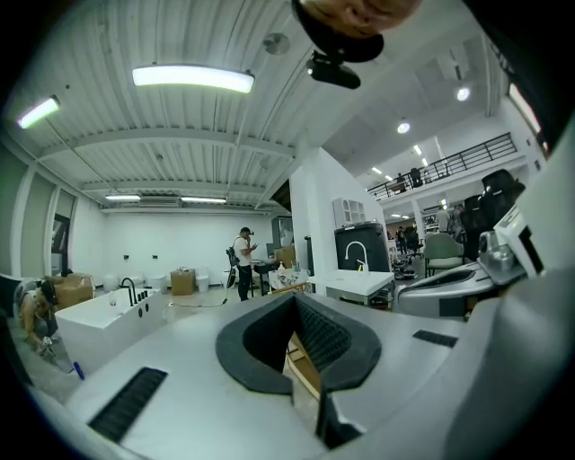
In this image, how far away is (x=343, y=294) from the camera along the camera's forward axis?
1054mm

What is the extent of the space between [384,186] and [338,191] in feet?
14.835

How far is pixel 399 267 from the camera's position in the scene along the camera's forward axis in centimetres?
265.7

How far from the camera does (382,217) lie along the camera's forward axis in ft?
14.031

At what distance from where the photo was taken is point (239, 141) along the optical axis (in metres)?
1.645

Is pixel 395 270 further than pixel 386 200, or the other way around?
pixel 386 200

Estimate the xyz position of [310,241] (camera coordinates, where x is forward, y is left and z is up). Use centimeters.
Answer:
(227.2, -34.6, -21.5)

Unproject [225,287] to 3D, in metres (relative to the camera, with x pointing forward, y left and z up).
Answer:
(3.720, 1.948, -1.785)

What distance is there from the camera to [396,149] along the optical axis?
15.275 feet

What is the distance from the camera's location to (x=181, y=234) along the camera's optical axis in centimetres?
358.4

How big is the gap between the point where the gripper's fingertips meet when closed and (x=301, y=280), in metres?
1.709

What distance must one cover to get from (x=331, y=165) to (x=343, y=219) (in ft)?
5.022

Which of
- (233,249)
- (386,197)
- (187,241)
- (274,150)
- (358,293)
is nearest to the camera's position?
(358,293)

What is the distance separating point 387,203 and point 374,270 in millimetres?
5569

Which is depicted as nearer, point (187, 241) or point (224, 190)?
point (224, 190)

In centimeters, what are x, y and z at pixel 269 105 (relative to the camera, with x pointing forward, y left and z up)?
(136.3, 25.4, 156.5)

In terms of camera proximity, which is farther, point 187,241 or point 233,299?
point 187,241

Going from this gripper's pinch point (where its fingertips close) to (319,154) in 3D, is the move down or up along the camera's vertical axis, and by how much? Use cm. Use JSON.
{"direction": "up", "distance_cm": 117.2}

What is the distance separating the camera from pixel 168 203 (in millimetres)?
3086

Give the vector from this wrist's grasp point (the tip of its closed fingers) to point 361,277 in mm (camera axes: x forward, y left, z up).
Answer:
(1046, -668, -407)

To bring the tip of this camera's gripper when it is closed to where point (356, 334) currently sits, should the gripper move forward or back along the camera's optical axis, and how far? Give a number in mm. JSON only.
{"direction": "back", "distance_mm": 61}

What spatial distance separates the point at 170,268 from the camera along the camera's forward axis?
3.258m

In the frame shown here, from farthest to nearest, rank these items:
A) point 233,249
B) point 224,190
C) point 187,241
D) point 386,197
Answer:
1. point 386,197
2. point 187,241
3. point 224,190
4. point 233,249

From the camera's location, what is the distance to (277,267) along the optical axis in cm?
249.1

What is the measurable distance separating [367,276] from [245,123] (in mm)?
2410

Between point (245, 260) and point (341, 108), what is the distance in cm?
279.0

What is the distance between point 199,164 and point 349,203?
3.367 meters
